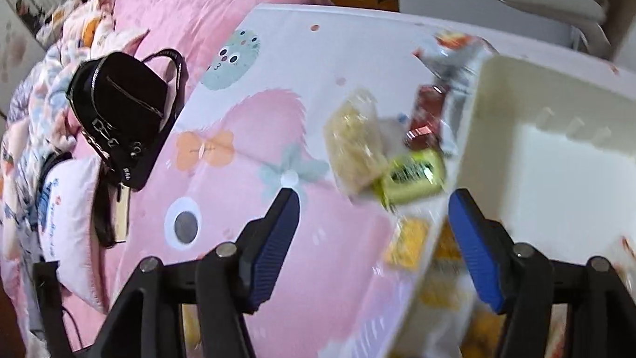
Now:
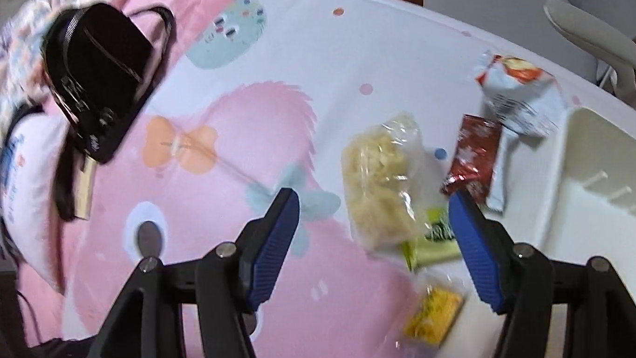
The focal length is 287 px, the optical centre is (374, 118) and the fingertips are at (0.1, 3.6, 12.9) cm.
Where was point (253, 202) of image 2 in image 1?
[265, 178]
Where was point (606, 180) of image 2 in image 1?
[555, 118]
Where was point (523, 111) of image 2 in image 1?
[464, 72]
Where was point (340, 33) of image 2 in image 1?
[317, 44]
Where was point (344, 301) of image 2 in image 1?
[339, 243]
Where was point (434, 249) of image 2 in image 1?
[401, 188]
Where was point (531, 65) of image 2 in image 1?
[462, 34]
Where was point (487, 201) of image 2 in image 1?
[441, 146]
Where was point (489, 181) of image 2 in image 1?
[439, 131]
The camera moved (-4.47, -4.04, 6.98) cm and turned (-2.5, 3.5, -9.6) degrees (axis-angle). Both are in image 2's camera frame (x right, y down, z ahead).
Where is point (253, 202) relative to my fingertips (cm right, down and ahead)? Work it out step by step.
Same point in image 1: (265, 178)
Lens distortion: too large to triangulate
Depth ~ 21.9 cm
Right of the camera ~ -10.2 cm
Down from the camera ~ 7.0 cm
From the fingertips = (right, down, depth) - fingertips = (-10.2, 7.0, 21.9) - (0.1, 3.6, 12.9) = (-10.3, 3.4, 9.0) cm
Between the fingers? no
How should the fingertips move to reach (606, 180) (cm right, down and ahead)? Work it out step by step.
Same point in image 1: (555, 118)
Lens distortion: too large to triangulate
Depth ~ 19.7 cm
Right of the camera ~ 21.6 cm
Down from the camera ~ 5.7 cm
From the fingertips = (right, down, depth) - fingertips = (21.6, 5.7, 19.7) - (0.1, 3.6, 12.9) = (21.5, 2.1, 6.8) cm
Between the fingers? no
